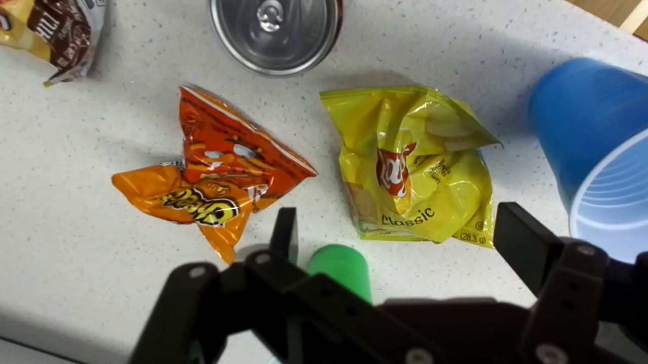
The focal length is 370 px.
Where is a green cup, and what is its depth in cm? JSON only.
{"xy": [342, 268], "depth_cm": 33.3}
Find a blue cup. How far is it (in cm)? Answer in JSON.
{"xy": [577, 110], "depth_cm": 19.6}
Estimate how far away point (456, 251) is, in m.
0.343
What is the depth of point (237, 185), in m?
0.278
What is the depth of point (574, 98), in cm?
20.6
